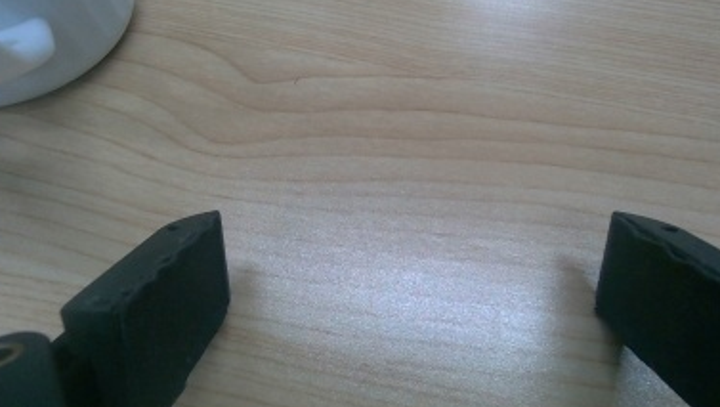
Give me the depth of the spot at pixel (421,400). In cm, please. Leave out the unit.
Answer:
8.9
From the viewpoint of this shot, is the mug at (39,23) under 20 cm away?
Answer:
Yep.
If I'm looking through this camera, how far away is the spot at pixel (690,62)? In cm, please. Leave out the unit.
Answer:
13.1
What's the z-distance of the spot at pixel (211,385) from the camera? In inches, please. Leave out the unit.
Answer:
3.6
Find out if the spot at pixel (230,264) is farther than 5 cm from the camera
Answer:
Yep.
